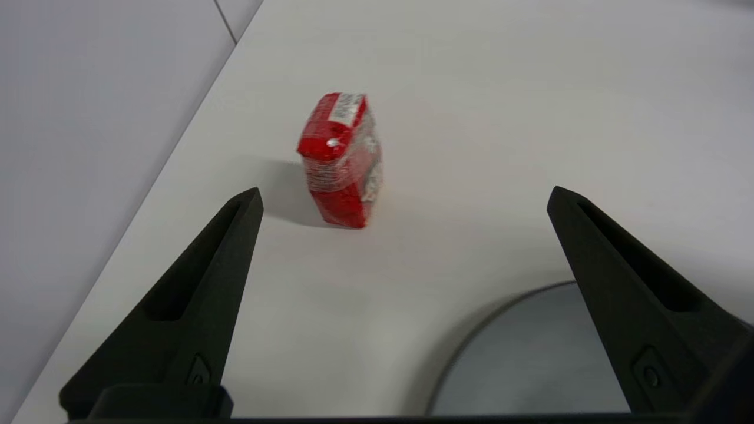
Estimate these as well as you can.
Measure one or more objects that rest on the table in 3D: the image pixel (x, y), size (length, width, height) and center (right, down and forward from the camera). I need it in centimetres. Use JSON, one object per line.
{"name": "red package", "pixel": [339, 147], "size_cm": [5.0, 3.3, 9.1], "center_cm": [-1.8, -2.4, 24.7]}

